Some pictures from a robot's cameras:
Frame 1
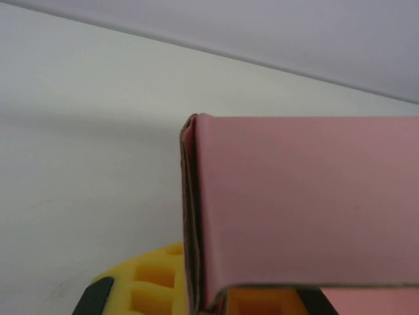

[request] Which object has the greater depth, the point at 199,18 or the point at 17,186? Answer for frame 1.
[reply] The point at 199,18
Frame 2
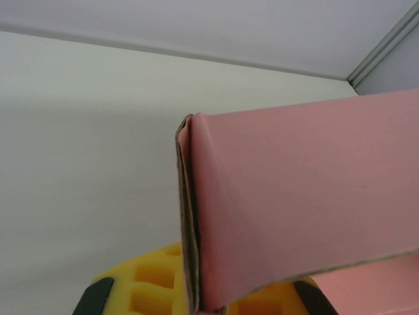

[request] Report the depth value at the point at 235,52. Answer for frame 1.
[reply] 49.7 centimeters
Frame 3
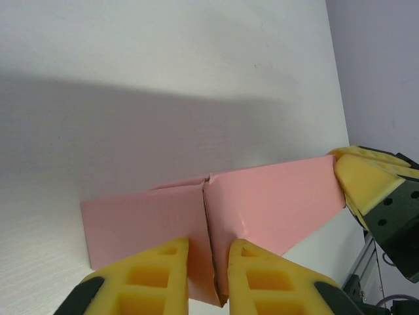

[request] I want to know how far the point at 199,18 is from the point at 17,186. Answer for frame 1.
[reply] 37.0 centimeters
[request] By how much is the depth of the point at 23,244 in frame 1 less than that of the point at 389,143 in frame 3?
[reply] 36.9 centimeters
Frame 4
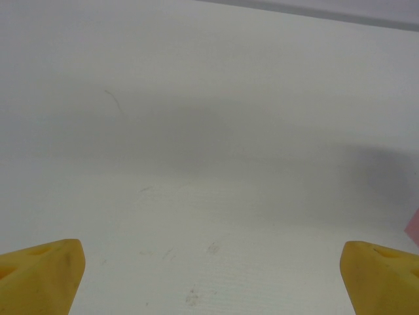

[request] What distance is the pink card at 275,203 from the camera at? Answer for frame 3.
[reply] 12.5 centimeters
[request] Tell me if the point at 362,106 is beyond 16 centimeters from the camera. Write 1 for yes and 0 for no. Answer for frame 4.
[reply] 1
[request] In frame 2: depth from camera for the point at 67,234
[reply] 24.4 centimeters
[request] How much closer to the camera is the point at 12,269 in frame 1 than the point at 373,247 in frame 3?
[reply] 42.1 centimeters
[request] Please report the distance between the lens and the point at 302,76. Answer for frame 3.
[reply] 43.8 centimeters
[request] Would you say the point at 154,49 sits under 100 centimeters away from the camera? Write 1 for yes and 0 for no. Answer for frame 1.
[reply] 1
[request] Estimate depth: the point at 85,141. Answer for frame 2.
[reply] 31.1 centimeters
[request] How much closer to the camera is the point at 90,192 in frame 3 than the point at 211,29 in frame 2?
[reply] 33.3 centimeters
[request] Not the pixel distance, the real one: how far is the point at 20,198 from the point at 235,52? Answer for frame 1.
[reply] 42.3 centimeters
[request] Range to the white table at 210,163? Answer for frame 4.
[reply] 31.8 centimeters
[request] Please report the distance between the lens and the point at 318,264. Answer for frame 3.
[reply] 39.0 centimeters
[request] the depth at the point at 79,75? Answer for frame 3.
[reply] 15.9 centimeters
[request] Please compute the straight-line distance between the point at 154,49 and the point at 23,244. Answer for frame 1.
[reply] 33.9 centimeters
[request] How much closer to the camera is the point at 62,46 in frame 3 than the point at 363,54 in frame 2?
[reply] 52.0 centimeters
